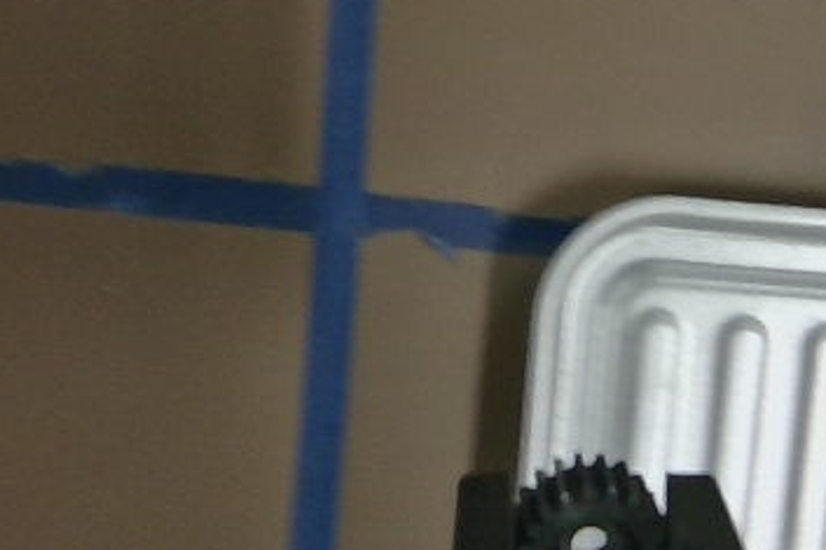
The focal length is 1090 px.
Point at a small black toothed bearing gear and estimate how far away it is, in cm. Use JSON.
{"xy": [593, 537], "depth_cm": 14.3}
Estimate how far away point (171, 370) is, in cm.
23.1
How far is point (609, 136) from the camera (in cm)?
23.7
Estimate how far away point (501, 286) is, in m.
0.237
